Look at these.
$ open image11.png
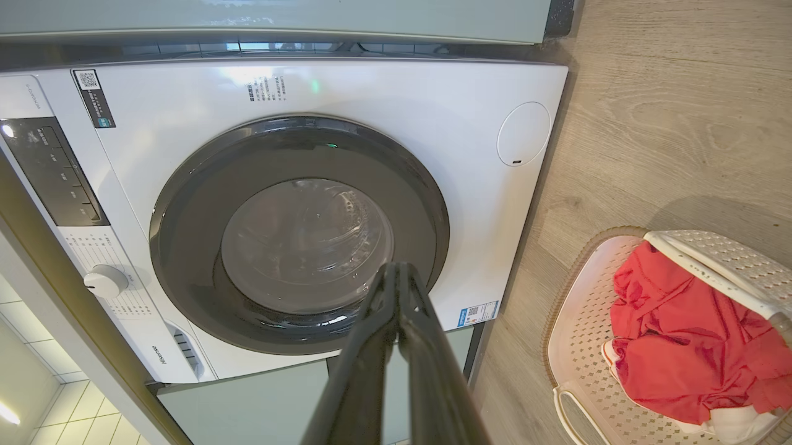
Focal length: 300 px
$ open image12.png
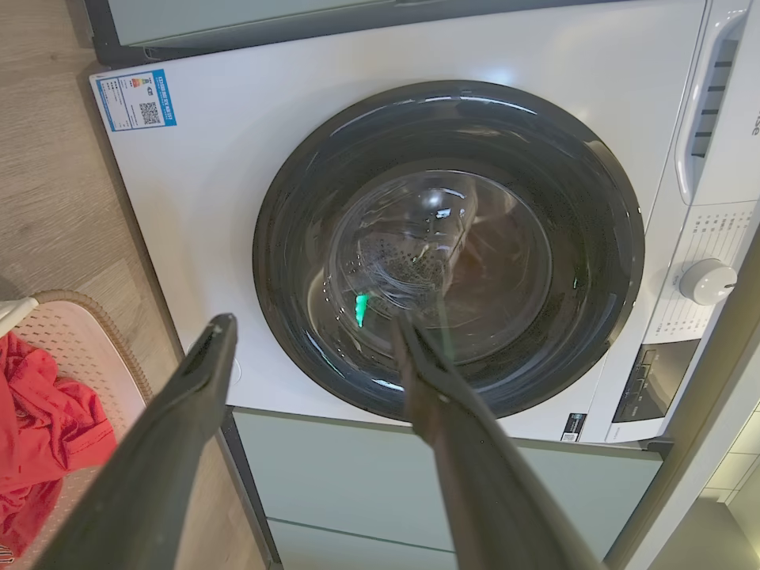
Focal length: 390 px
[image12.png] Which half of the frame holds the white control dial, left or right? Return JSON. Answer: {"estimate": "right"}
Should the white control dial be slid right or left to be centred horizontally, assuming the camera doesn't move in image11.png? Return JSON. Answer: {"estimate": "right"}
